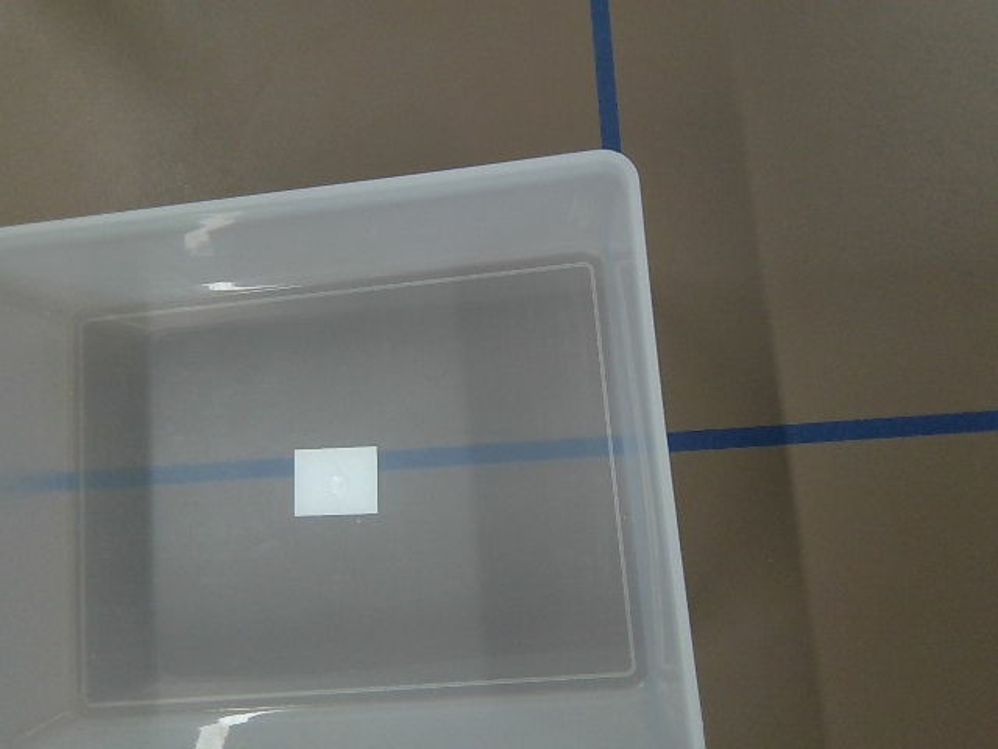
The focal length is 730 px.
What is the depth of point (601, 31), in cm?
40.1
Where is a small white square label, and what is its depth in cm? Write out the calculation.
Pixel: (334, 476)
Opposite edges: (295, 481), (376, 481)
Size in the image = 376 - 295 = 81 px
True size ≈ 4.4 cm
Distance = focal length × true size / size in the image = 730 × 4.4 / 81 = 39.7 cm
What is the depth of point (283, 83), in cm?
41.8
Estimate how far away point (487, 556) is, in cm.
37.1
